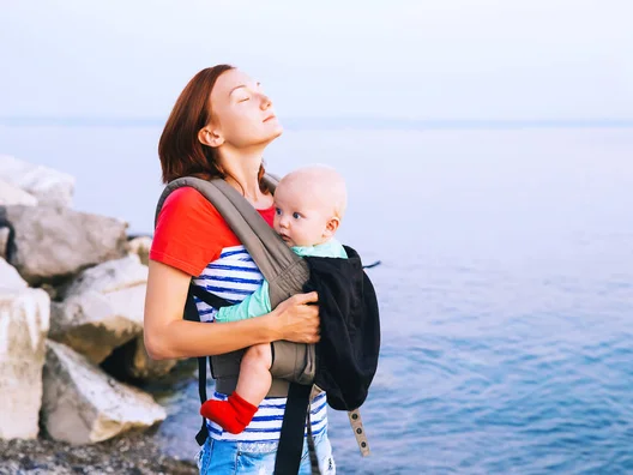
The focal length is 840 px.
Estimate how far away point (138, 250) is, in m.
9.52
